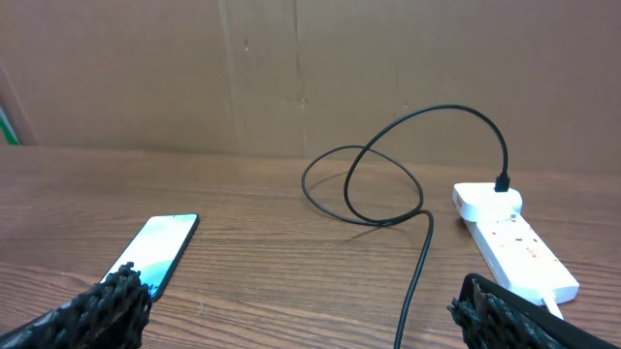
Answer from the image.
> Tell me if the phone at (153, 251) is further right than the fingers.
No
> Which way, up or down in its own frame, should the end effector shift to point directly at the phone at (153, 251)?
Down
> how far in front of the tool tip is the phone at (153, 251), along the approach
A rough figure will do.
10 inches
